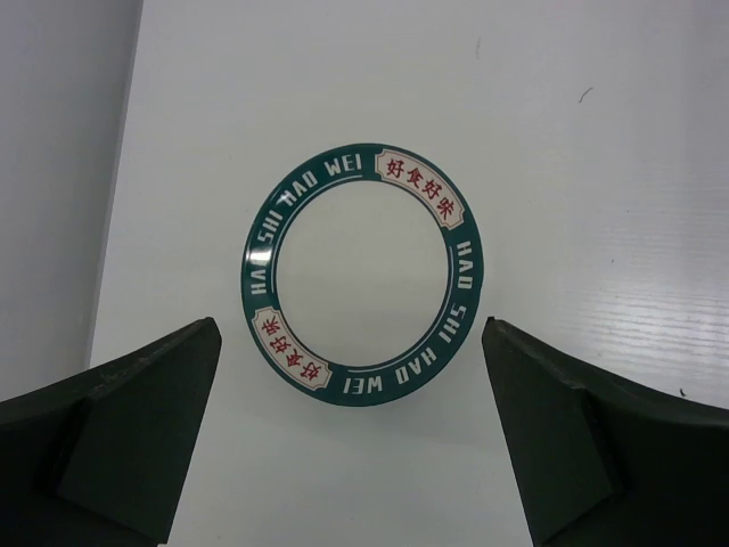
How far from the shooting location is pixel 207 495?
0.352 m

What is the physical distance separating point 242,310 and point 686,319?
300 millimetres

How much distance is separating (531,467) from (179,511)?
1.153ft

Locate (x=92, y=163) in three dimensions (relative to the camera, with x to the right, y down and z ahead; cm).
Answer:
(-32.7, -13.1, 52.4)

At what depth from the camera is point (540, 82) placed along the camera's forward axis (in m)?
0.289

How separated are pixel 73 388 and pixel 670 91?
320 mm

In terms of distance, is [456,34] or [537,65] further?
[456,34]

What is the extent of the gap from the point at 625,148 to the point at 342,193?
0.612 ft

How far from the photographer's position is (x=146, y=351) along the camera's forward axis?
0.367ft

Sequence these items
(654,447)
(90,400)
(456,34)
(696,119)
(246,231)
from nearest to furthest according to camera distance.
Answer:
(654,447) → (90,400) → (696,119) → (456,34) → (246,231)

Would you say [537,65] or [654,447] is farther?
[537,65]

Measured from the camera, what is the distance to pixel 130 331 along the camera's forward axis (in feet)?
1.325

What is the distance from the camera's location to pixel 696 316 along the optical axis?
243mm

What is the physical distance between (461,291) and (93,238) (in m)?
0.462

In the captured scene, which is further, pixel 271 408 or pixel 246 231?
pixel 246 231

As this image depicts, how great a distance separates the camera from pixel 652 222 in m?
0.256

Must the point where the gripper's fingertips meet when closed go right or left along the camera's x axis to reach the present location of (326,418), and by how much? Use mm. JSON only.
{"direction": "left", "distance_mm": 24}

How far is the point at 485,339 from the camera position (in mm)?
147

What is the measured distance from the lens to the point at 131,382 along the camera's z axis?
0.310ft

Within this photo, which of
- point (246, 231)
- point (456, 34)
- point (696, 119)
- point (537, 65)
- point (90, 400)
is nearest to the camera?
point (90, 400)

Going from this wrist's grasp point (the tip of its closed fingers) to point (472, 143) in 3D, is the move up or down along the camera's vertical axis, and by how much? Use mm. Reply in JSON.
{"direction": "up", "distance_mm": 107}

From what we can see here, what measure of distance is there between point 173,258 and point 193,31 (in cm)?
21.6

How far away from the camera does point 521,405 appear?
0.113 m

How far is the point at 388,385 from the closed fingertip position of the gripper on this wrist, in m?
0.157

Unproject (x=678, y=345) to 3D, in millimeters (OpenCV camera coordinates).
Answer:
(171, 40, 245)

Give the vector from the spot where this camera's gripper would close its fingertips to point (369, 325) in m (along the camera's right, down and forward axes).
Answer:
(0.007, 0.017, 0.163)

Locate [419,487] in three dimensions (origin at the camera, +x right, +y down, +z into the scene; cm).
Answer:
(3.3, 13.9, 29.0)
